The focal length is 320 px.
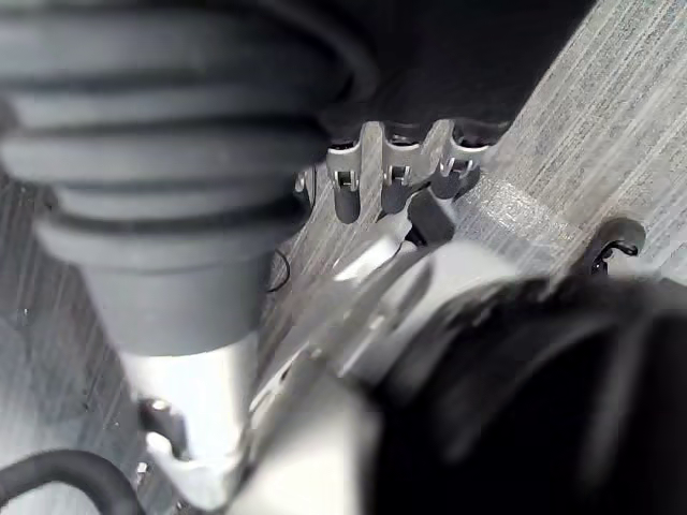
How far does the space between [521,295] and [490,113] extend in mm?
69

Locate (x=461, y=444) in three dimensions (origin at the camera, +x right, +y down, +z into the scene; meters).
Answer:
(0.035, 0.048, 0.090)

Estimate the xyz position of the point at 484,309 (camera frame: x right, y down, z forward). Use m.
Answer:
(0.057, 0.015, 0.124)

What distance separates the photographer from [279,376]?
0.144m

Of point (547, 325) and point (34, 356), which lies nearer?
point (547, 325)

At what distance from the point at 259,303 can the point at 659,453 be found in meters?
0.095

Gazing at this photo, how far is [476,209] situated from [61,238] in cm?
61.7

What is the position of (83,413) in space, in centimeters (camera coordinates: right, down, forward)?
(-78.0, 44.4, 100.5)

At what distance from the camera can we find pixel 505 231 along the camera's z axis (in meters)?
0.572

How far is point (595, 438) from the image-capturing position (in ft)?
0.259

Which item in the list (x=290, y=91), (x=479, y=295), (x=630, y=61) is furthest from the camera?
(x=630, y=61)

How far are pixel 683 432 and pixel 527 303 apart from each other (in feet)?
0.173

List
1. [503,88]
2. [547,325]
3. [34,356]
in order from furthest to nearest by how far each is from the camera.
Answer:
[34,356] → [547,325] → [503,88]

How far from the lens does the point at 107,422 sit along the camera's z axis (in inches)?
38.65

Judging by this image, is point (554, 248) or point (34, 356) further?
point (34, 356)

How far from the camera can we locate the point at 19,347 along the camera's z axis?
1027 millimetres

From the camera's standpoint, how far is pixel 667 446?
72 millimetres

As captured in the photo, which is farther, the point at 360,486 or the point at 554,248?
the point at 554,248

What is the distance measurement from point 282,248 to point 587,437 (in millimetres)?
653

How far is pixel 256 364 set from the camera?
2.42 inches

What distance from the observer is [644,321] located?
0.094 meters

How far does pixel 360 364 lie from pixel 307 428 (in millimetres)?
32

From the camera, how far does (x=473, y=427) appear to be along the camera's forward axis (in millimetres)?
92
